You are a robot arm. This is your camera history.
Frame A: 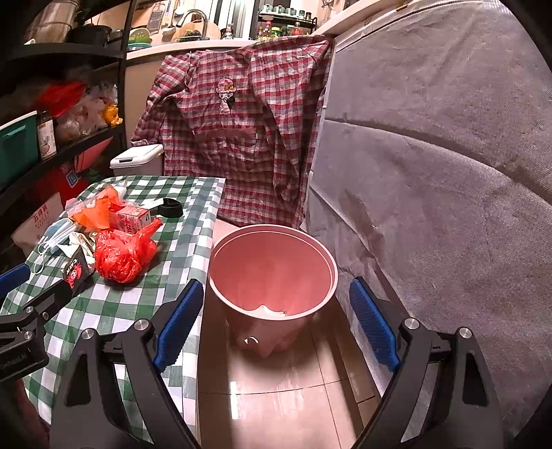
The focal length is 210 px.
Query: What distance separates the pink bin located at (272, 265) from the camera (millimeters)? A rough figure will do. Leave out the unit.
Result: 540
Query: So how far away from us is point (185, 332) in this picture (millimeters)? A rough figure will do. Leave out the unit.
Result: 84
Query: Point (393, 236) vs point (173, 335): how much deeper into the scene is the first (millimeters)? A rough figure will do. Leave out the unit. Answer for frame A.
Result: 187
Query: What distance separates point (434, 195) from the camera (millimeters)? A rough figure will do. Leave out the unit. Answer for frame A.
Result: 185
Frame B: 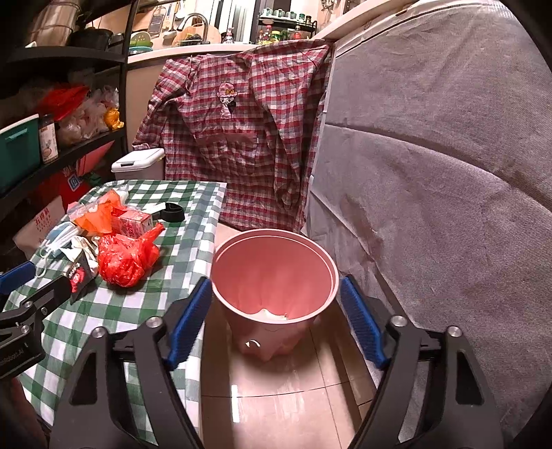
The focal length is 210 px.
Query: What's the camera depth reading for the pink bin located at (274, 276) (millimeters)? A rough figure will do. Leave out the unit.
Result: 551
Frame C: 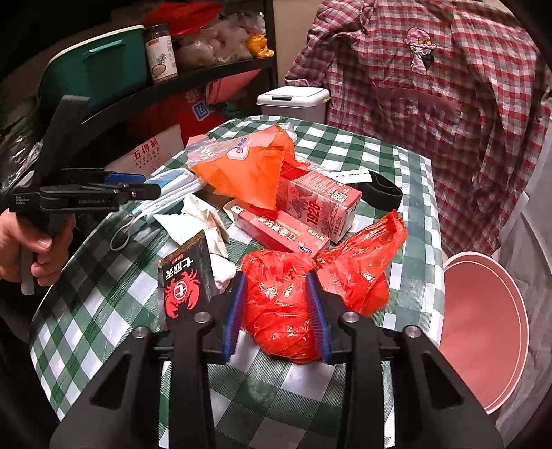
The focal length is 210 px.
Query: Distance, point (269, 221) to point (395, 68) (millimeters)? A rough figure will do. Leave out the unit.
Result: 658
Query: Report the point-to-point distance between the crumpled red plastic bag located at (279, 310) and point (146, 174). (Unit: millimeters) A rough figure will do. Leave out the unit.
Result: 470
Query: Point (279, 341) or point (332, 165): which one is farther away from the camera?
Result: point (332, 165)
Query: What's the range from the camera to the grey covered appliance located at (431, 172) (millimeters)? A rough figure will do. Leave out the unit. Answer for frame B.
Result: 189
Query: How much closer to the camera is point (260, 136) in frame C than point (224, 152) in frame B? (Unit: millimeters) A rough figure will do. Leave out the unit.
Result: 577
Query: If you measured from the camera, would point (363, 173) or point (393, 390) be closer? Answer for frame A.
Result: point (393, 390)
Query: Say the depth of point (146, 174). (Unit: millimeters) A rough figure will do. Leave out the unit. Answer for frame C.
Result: 423
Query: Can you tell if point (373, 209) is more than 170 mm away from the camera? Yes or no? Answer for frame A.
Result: Yes.
